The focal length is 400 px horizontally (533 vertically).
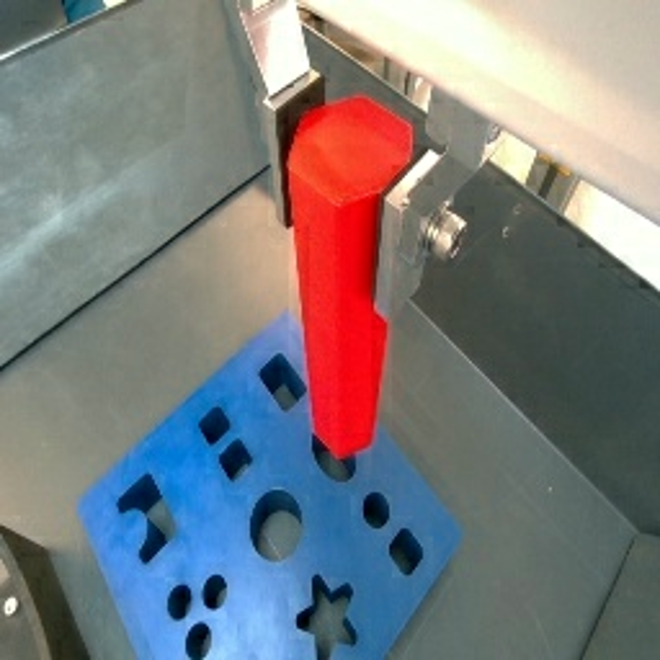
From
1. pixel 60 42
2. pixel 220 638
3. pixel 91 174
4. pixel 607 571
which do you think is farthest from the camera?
pixel 91 174

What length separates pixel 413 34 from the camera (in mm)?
84

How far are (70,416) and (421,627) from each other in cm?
38.4

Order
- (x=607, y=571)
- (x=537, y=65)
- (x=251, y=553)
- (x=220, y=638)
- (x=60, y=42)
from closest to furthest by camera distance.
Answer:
(x=537, y=65)
(x=220, y=638)
(x=251, y=553)
(x=607, y=571)
(x=60, y=42)

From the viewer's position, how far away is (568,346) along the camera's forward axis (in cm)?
35.9

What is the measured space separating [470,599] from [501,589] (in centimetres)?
3.0

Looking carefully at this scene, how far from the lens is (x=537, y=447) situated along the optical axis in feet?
1.365

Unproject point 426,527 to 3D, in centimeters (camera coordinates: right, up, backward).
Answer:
(8.7, -12.4, -33.4)

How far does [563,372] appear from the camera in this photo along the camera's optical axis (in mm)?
373

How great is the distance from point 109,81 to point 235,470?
14.56 inches

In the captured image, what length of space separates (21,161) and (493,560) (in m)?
0.577

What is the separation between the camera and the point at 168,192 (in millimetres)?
522

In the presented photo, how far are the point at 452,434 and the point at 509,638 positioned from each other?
143 millimetres

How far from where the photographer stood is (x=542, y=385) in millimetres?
398

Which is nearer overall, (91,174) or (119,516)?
(119,516)

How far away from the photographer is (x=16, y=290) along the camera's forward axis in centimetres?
45.2

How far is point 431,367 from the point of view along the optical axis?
0.455 meters

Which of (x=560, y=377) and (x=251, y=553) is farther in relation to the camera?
(x=560, y=377)

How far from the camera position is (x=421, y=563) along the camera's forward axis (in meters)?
0.322

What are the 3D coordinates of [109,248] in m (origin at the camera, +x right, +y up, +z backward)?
(-0.263, 0.075, -0.494)

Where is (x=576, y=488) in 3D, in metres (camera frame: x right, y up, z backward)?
(0.253, -0.119, -0.398)

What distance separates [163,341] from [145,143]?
193mm
